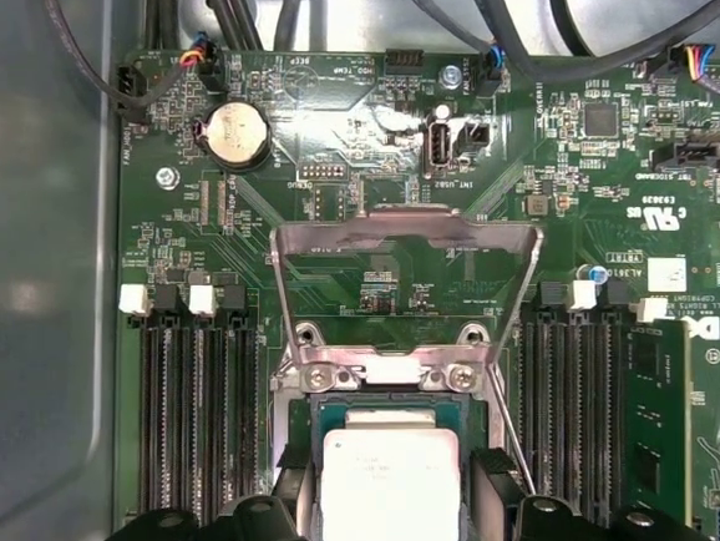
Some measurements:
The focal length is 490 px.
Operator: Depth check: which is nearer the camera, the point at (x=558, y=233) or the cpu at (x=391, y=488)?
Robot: cpu at (x=391, y=488)
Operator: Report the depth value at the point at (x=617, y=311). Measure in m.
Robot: 0.156
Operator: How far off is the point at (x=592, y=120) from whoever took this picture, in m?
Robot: 0.169
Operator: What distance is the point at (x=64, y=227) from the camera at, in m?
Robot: 0.140
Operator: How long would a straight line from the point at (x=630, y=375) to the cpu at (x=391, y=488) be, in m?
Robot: 0.084
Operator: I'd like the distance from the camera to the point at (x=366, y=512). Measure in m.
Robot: 0.145
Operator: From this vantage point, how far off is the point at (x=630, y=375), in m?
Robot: 0.156
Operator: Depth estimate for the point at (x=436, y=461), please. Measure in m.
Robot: 0.147
